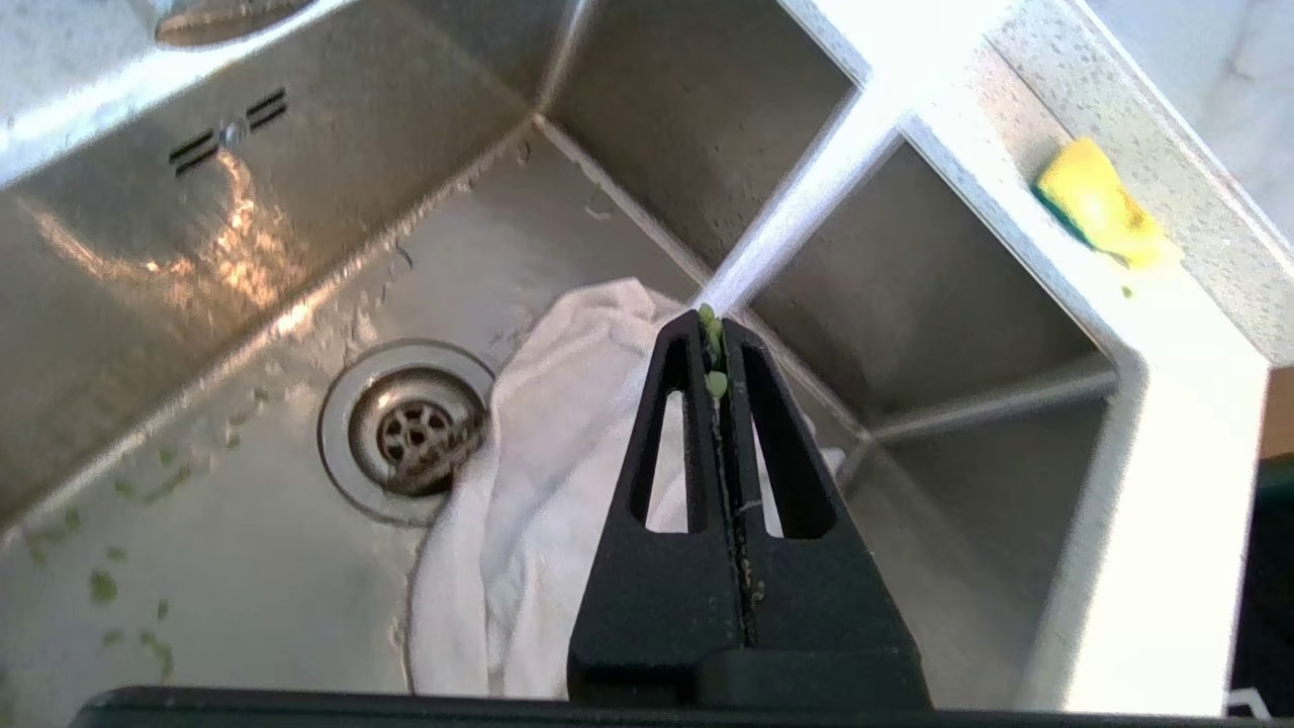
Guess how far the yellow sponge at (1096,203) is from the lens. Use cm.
Looks like 39.4 cm.
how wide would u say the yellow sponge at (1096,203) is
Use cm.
Maybe 4.2 cm.
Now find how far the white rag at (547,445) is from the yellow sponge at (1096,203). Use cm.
That's roughly 38.0 cm.
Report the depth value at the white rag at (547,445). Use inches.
The white rag at (547,445) sits about 17.9 in away.
